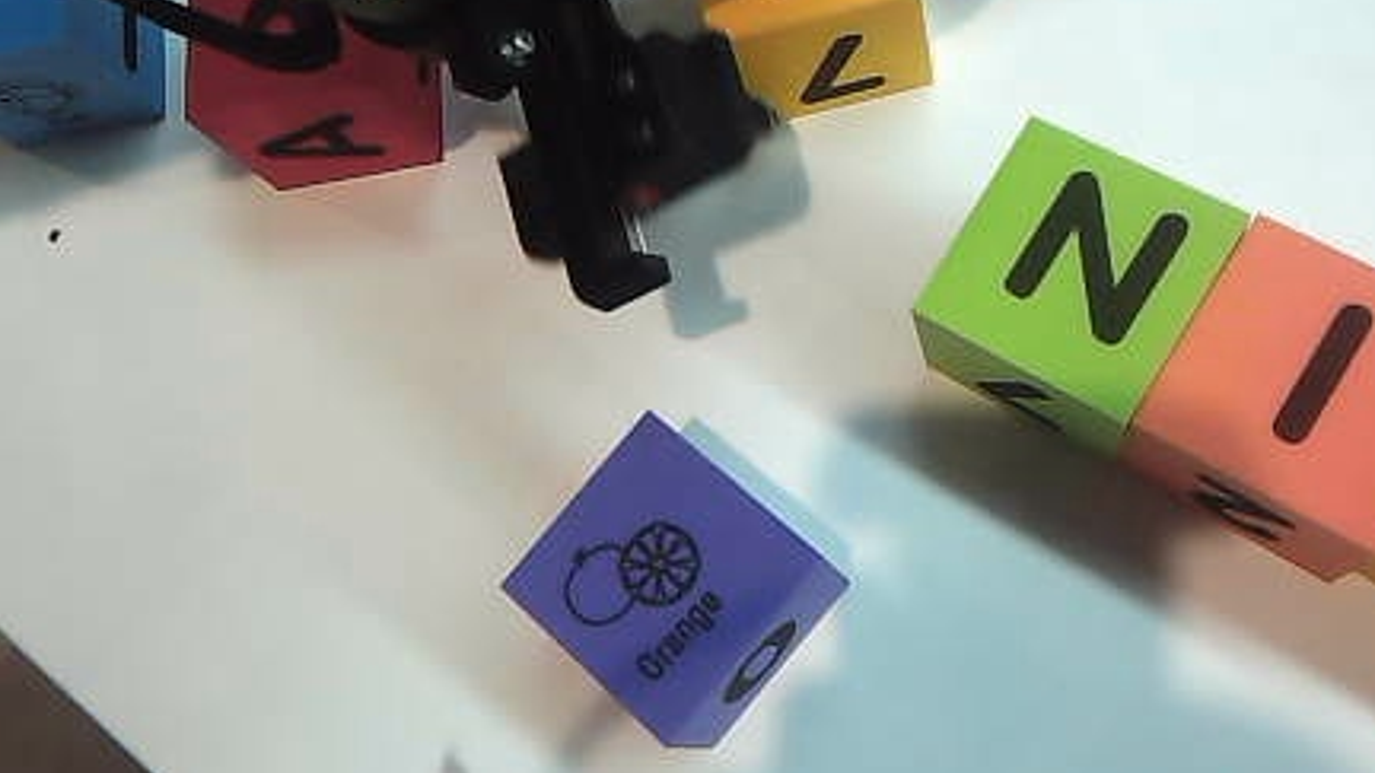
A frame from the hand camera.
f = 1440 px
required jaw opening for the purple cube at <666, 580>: 2.4 inches
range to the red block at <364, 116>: 15.2 inches
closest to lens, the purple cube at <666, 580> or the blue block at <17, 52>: the purple cube
